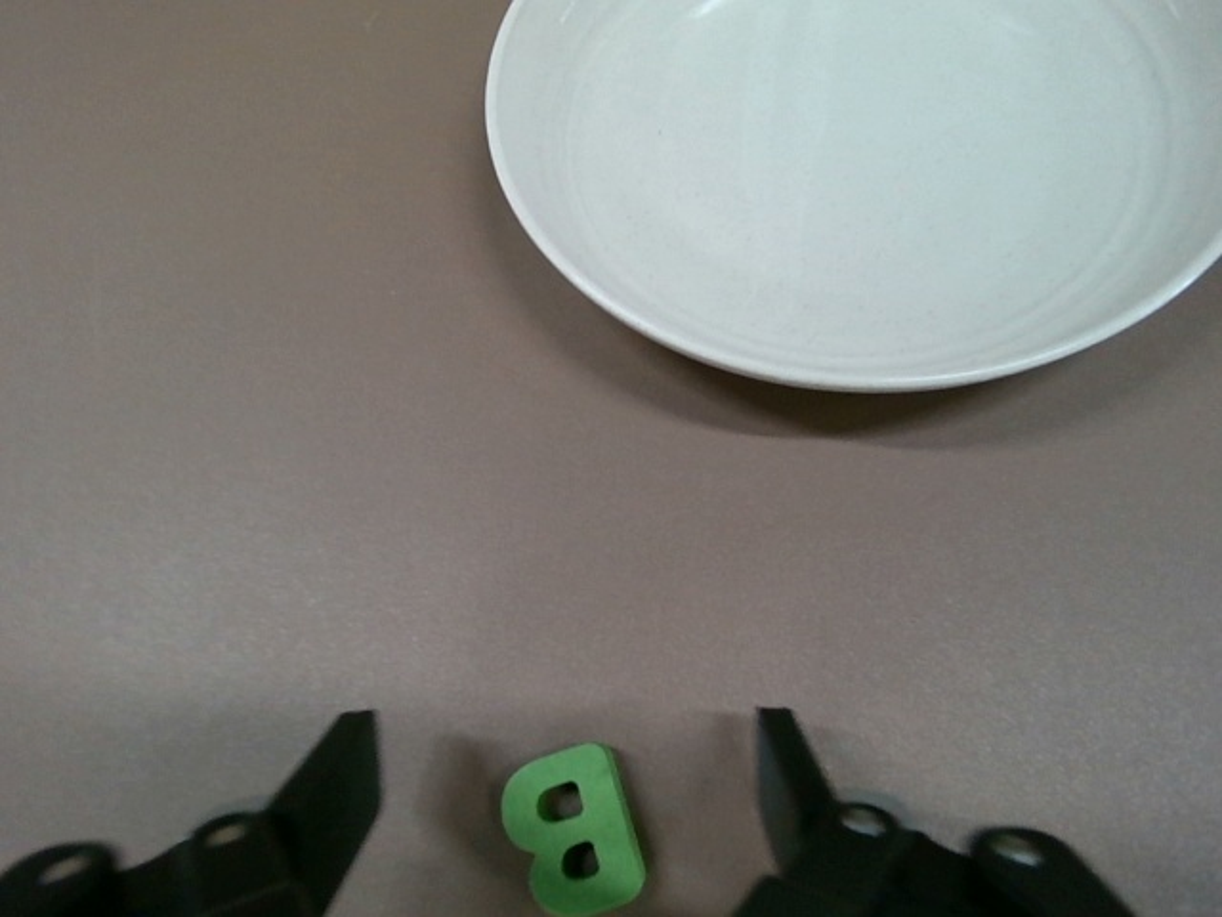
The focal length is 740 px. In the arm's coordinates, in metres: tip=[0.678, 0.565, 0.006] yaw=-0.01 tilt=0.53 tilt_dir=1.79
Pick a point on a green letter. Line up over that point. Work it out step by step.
Green letter: at (566, 816)
Where the gripper would land: (569, 731)
Gap right in the image ≈ -0.001 m
Gap up in the image ≈ -0.017 m
Image right, in the arm's axes = (cos(yaw), sin(yaw)) = (cos(-0.01), sin(-0.01)) = (1.000, -0.010)
Image up, in the arm's axes = (-sin(yaw), cos(yaw)) = (0.010, 1.000)
Move = gap right · image right + gap up · image up = -0.001 · (1.000, -0.010) + (-0.017) · (0.010, 1.000) = (-0.001, -0.017) m
Goal = tip + move = (0.678, 0.565) + (-0.001, -0.017) = (0.677, 0.548) m
Length of the move = √((-0.001)² + (-0.017)²) = 0.017 m
Lined up to begin with (within 0.02 m)? 0.017 < 0.02, so yes
